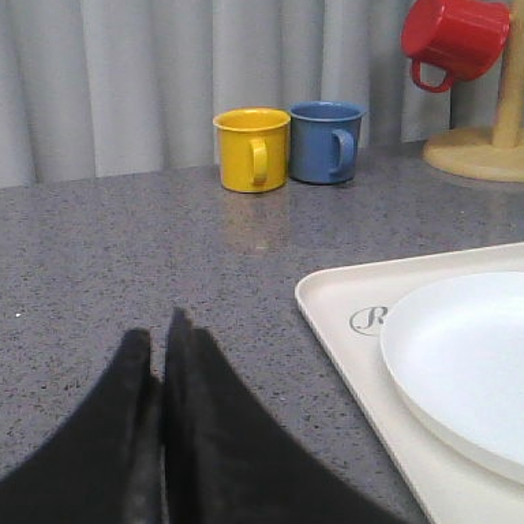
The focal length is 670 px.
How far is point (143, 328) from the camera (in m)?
0.46
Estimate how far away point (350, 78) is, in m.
0.74
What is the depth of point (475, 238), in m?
0.55
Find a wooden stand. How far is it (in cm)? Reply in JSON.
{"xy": [513, 63], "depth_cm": 65.9}
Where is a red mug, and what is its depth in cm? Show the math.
Position in the image: (455, 37)
Edges: (401, 30), (499, 56)
Span in the image = sqrt((499 - 401)^2 + (56 - 30)^2) = 101 px
Physical span ≈ 9.6 cm
Distance from the camera = focal length * physical span / span in the image = 670 * 9.6 / 101 = 63.7 cm
